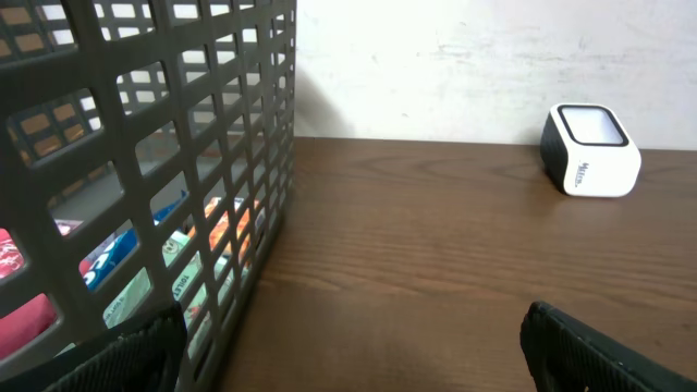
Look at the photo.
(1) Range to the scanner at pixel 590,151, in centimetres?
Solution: 42.7
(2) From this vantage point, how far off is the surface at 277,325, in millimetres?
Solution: 291
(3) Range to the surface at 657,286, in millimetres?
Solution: 324
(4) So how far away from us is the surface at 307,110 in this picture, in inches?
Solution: 23.3
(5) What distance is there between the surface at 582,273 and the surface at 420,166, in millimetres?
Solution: 253
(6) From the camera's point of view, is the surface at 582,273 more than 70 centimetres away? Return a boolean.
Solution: false
